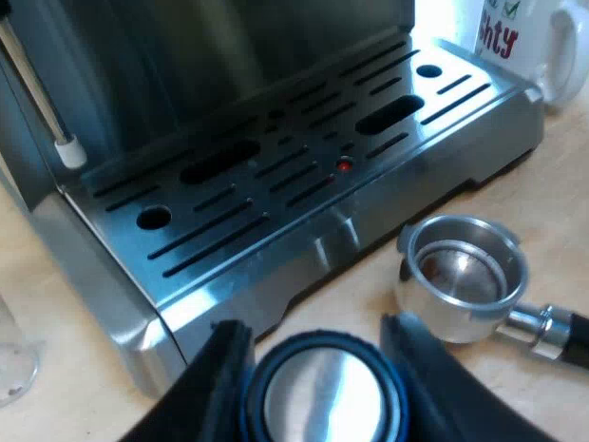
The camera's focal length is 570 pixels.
The distance from the camera to the spot at pixel (570, 122) is 46 cm.
Looking through the camera, the blue tamper near (327, 394) is about 9 cm away.
The mug near (536, 38) has a depth from the camera of 44 cm.
Looking at the espresso machine near (303, 171) and the spot at pixel (142, 331), the one further back is the espresso machine near (303, 171).
Looking through the camera, the spot at pixel (474, 115) is about 37 cm away.
The camera sees the spot at pixel (127, 305) at a depth of 28 cm.
The segment joining the blue tamper near (327, 394) and the spot at pixel (101, 334) has a length of 28 cm.
